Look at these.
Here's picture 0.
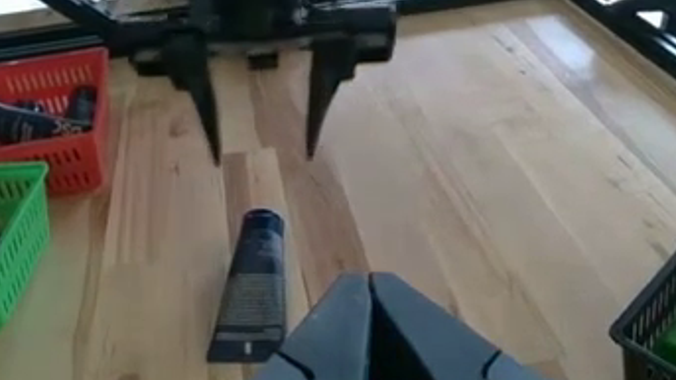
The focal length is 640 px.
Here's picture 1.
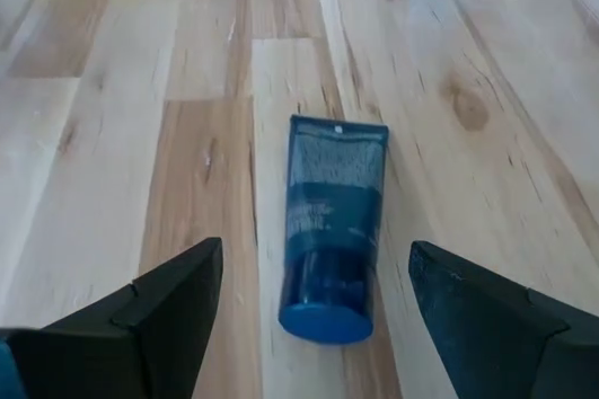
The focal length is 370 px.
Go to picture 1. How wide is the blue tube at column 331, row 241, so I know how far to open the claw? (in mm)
The blue tube at column 331, row 241 has a width of 31 millimeters.

